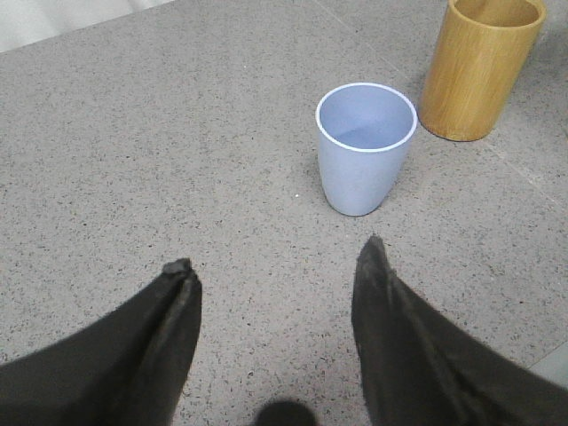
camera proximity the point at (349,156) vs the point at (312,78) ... point at (349,156)
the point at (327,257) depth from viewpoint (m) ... 0.38
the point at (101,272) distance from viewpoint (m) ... 0.39
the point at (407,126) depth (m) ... 0.35
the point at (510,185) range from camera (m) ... 0.43
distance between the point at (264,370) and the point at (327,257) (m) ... 0.11
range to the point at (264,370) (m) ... 0.33
